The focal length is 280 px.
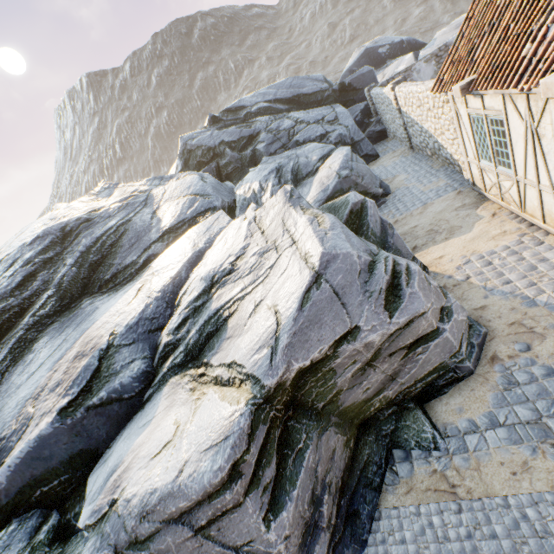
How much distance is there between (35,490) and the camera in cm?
507

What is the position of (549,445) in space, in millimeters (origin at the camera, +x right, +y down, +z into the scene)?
(3348, 2070, 3406)

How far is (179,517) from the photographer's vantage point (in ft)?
10.3

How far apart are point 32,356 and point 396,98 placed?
17103 mm

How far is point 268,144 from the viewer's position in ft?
54.7

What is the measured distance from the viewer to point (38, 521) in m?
5.06

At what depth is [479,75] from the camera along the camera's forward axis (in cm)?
597

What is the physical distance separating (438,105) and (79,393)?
41.0ft

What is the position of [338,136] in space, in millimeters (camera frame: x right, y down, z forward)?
(3472, -8002, 15758)

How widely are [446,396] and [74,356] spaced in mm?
7612

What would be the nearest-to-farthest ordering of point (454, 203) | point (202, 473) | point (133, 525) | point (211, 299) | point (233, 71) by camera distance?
1. point (202, 473)
2. point (133, 525)
3. point (211, 299)
4. point (454, 203)
5. point (233, 71)

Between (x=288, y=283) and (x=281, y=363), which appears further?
(x=288, y=283)

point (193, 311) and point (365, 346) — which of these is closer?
point (365, 346)

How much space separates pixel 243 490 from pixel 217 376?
5.42 ft

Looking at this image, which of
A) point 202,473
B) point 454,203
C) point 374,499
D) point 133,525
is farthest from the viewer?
point 454,203

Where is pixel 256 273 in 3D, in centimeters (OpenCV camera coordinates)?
(-36, -7, 493)

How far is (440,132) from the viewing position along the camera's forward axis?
9875 millimetres

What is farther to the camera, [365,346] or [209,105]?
[209,105]

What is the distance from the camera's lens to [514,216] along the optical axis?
670 cm

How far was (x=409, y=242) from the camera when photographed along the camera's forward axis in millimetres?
8141

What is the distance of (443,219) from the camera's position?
8.14m

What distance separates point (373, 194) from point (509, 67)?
5850 millimetres

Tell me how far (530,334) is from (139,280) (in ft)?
31.3
